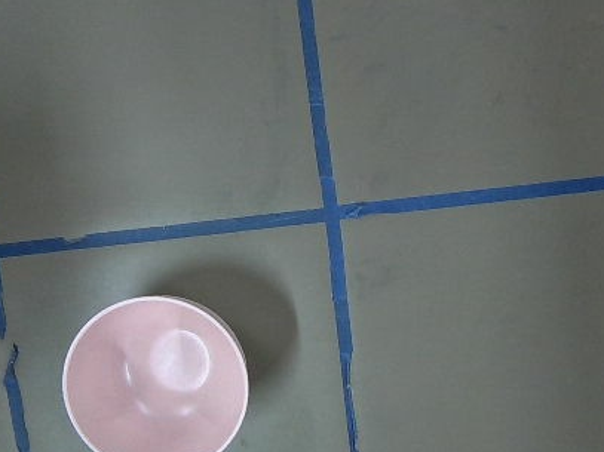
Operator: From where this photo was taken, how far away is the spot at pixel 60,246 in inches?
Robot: Estimated at 19.9 inches.
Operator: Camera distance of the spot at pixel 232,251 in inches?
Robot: Somewhere near 19.5 inches.
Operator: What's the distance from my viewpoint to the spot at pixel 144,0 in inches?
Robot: Around 18.8 inches.
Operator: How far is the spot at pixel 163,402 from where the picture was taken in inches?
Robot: 19.9 inches.
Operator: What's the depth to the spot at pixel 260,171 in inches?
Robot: Maybe 19.1 inches.
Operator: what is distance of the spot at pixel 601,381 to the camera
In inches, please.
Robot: I'd say 19.0 inches.
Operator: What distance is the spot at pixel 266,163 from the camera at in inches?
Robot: It's about 19.1 inches away.
